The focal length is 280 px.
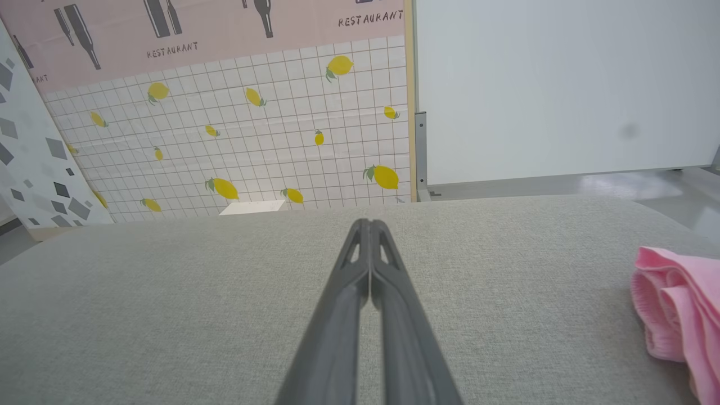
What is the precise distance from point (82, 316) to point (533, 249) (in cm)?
49.1

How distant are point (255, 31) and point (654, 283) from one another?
929 mm

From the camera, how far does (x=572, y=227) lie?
33.4cm

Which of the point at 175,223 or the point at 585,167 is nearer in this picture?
the point at 175,223

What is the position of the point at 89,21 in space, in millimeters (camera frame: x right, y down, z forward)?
(-804, -536, 775)

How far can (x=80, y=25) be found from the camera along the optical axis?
2.563 feet

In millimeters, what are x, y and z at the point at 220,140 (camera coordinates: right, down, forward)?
(-465, -204, 922)

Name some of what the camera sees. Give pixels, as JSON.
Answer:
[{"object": "garment", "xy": [675, 314]}]

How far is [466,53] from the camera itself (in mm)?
873

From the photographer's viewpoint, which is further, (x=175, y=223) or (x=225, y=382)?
(x=175, y=223)

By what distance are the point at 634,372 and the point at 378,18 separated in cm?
82.2

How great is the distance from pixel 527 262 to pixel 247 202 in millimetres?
952

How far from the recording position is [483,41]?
0.854m

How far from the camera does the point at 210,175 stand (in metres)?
0.990

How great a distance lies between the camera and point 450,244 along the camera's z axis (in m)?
0.324

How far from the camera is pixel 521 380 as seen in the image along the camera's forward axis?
7.29 inches

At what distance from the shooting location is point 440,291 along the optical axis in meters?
0.260

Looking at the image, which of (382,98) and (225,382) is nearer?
(225,382)
